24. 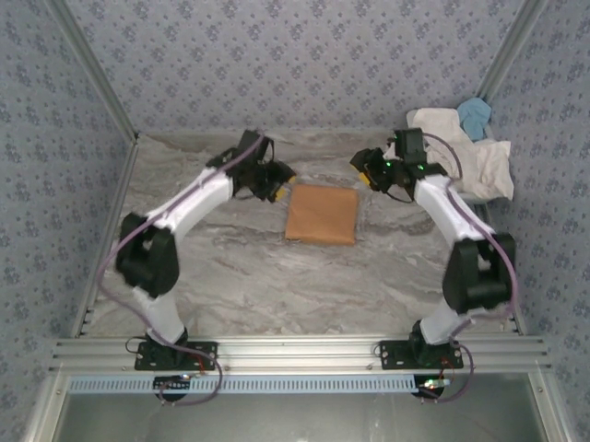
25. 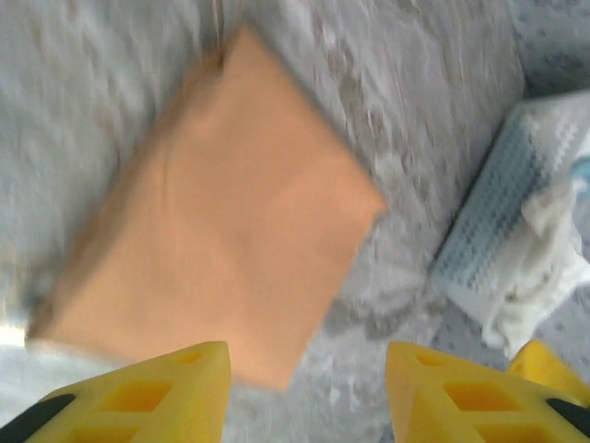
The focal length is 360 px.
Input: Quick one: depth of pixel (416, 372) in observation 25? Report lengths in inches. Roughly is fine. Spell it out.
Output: Three inches
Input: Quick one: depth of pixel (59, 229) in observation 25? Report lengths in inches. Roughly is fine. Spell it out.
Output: Seven inches
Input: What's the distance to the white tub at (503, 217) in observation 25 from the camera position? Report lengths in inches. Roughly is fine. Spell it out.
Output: Eighteen inches
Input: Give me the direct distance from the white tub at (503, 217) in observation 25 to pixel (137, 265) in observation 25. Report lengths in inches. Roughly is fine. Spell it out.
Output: Seventeen inches
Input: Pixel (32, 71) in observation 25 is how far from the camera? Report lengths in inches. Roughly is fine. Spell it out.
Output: Six inches
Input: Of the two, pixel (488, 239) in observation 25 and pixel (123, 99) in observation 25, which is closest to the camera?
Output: Pixel (123, 99) in observation 25
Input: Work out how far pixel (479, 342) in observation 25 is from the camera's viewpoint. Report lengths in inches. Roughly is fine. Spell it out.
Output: Twenty-five inches
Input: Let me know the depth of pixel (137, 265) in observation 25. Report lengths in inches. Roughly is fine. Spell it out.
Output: Seven inches
